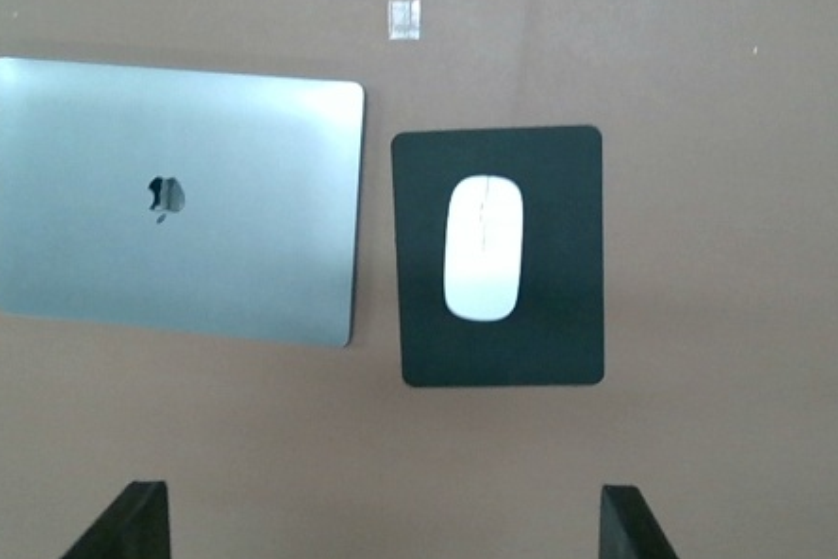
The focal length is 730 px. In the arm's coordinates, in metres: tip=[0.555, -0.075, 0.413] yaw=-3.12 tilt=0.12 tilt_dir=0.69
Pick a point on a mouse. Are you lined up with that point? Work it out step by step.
Mouse: at (484, 244)
Going straight down, the gripper lands at: (468, 218)
Gap right in the image ≈ 0.012 m
Gap up in the image ≈ -0.021 m
Image right, in the arm's axes = (cos(yaw), sin(yaw)) = (cos(-3.12), sin(-3.12)) = (-1.000, -0.022)
Image up, in the arm's axes = (-sin(yaw), cos(yaw)) = (0.022, -1.000)
Move = gap right * image right + gap up * image up = 0.012 * (-1.000, -0.022) + (-0.021) * (0.022, -1.000) = (-0.012, 0.021) m
Goal = tip + move = (0.555, -0.075) + (-0.012, 0.021) = (0.543, -0.054) m
Length of the move = sqrt((-0.012)^2 + 0.021^2) = 0.024 m
Lined up (within 0.02 m)? 0.024 >= 0.02, so no
